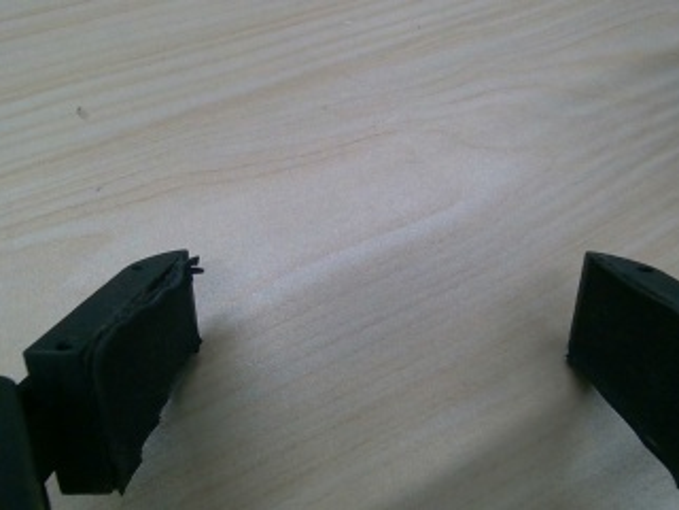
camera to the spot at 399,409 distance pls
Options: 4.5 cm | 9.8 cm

9.8 cm

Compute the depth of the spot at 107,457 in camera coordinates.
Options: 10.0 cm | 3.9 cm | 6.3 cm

6.3 cm

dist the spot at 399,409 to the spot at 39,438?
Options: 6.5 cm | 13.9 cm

6.5 cm

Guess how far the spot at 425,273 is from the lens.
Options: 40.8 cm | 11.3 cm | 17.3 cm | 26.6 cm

11.3 cm

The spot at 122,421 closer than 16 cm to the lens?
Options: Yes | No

Yes

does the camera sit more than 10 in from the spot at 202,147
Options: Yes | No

No

